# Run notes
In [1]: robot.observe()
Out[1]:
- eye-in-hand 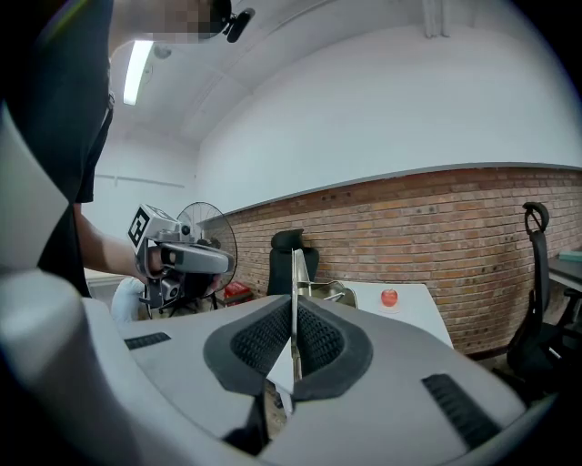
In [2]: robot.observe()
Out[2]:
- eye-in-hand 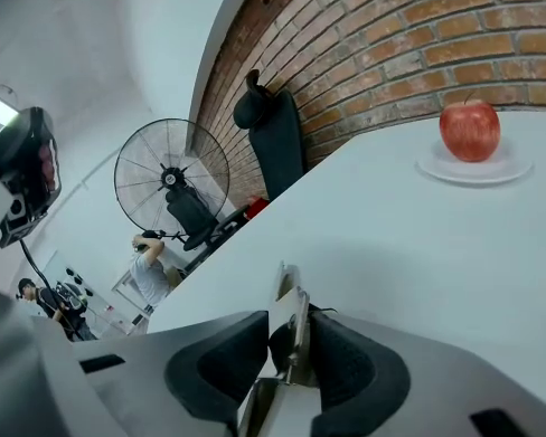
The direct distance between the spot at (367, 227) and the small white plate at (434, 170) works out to 12.7 centimetres.
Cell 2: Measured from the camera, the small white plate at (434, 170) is 16.0 centimetres away.
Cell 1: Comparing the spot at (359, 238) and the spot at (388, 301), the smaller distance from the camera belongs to the spot at (388, 301).
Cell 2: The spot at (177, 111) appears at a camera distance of 142.7 centimetres.
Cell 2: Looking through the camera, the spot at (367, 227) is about 16.7 centimetres away.
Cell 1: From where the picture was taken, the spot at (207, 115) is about 175.7 centimetres away.
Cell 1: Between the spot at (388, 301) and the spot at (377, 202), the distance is 62.5 centimetres.
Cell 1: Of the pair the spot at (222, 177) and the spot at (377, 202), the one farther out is the spot at (222, 177).
